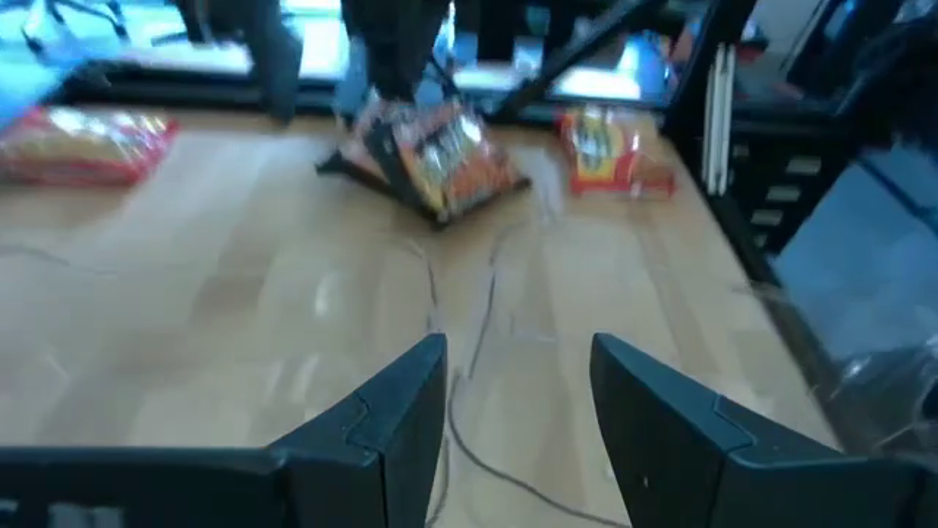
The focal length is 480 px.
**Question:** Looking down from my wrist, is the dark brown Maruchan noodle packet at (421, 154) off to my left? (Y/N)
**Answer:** Y

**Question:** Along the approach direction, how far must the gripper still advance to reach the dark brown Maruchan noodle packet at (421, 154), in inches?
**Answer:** 13.2

